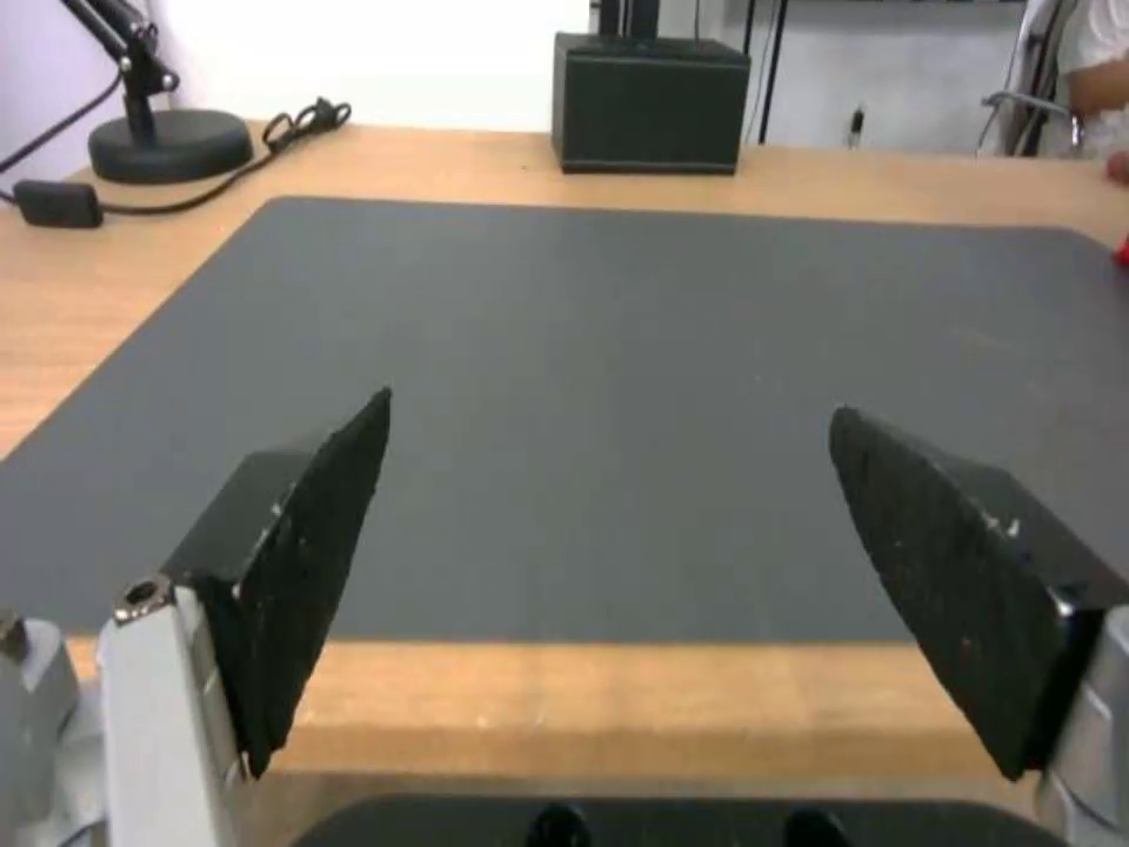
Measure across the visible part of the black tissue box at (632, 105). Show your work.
True size ≈ 20.6 cm
Endpoints: (553, 102), (743, 111)
Size in pixels = sqrt((743 - 553)^2 + (111 - 102)^2) = 190 px
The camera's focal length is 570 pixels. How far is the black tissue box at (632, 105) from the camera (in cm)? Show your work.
Distance = focal length * true size / size in pixels = 570 * 20.6 / 190 = 61.8 cm
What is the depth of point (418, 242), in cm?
47.6
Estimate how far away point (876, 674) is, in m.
0.220
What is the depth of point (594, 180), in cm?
61.3
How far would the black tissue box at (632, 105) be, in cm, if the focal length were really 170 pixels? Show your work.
Distance = focal length * true size / size in pixels = 170 * 20.6 / 190 = 18.4 cm
